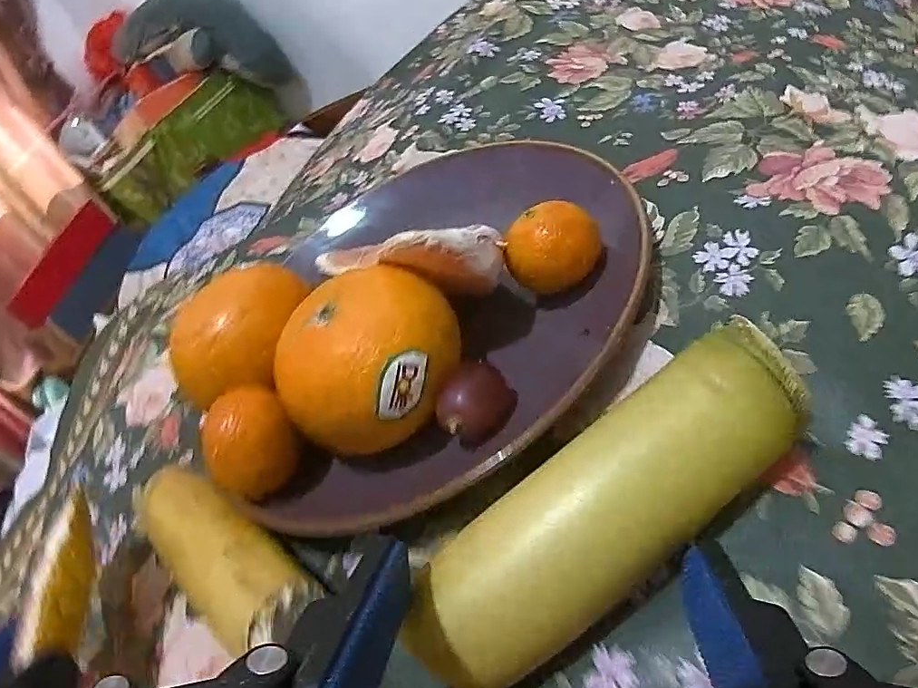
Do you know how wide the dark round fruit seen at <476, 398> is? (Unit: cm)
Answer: 2.1 centimetres
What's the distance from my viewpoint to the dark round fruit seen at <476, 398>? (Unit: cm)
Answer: 15.6 centimetres
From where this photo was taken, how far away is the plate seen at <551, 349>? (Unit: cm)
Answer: 17.7 centimetres
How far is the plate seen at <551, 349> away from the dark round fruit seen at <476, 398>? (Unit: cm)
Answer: 3.4 centimetres
